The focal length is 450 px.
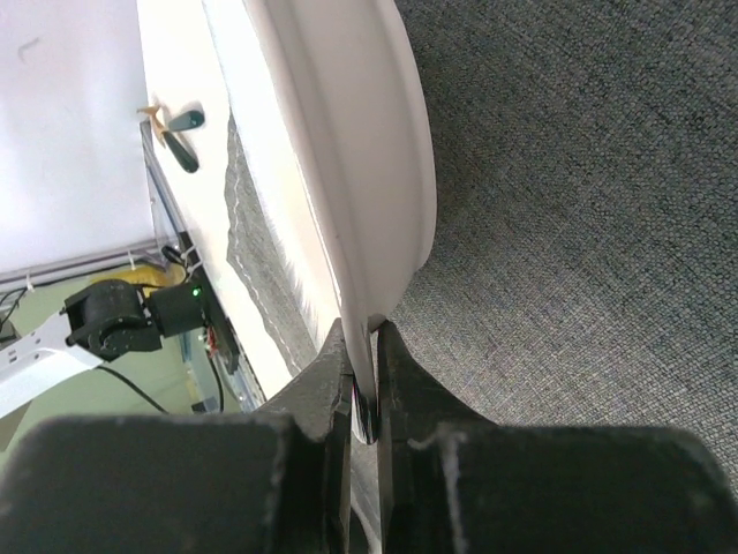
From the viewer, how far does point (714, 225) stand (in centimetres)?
10.1

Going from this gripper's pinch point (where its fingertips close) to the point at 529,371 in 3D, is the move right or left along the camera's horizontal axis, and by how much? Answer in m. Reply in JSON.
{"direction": "right", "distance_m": 0.057}

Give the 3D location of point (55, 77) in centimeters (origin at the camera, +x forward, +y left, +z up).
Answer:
(58.6, 41.6, 26.1)

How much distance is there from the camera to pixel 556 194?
0.432 feet

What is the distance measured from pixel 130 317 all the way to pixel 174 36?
298 mm

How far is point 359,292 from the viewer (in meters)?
0.113

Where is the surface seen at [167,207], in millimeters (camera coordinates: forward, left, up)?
(673, 308, 104)

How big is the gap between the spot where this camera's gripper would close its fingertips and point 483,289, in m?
0.048

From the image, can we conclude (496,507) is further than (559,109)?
No

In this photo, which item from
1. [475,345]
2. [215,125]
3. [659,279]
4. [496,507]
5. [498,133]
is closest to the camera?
[496,507]

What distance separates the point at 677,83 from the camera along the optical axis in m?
0.099

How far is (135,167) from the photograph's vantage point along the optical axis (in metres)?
0.757

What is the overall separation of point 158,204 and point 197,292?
0.875 feet

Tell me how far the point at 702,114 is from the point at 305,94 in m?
0.086

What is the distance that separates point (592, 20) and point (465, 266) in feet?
0.289

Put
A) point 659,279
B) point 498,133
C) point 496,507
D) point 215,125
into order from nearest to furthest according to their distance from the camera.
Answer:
point 496,507, point 659,279, point 498,133, point 215,125

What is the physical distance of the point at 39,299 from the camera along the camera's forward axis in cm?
82.9

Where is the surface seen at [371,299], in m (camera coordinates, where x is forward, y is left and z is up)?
(0.121, 0.000, -0.006)

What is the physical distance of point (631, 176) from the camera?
0.369 feet

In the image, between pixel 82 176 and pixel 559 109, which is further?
pixel 82 176

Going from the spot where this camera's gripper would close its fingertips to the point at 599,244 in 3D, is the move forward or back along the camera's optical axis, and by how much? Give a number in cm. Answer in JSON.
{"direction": "back", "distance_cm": 2.5}

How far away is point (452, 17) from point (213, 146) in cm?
30.4

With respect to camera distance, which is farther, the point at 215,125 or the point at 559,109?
the point at 215,125

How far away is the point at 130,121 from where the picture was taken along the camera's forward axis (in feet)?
2.254

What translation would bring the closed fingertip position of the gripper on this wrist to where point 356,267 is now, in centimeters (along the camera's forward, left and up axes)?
(-3.8, 0.2, 1.9)

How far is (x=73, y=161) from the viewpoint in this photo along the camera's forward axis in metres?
0.690

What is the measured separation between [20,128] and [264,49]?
0.719m
